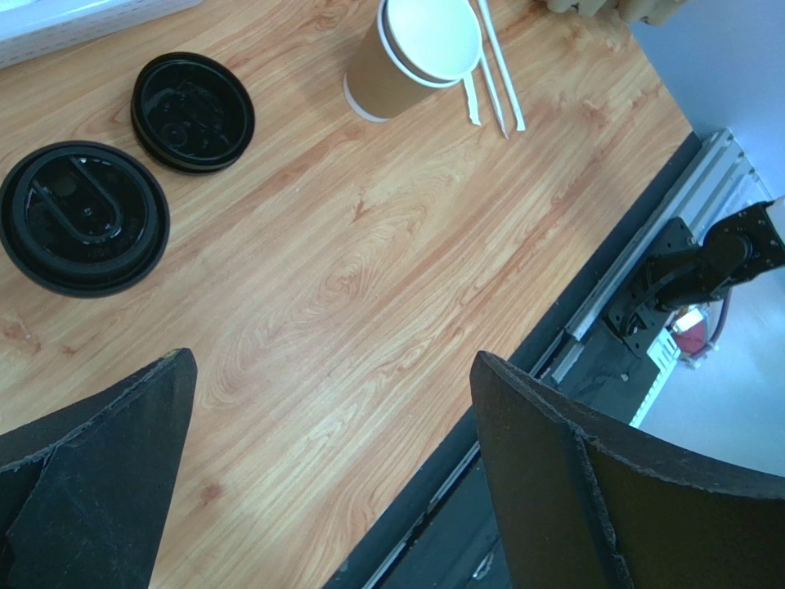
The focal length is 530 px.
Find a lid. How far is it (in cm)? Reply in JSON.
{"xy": [82, 205], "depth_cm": 28.7}
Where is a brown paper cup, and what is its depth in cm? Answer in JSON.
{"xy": [383, 88], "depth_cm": 44.0}
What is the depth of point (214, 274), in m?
0.41
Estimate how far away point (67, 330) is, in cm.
36.4
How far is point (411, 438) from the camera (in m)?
0.46
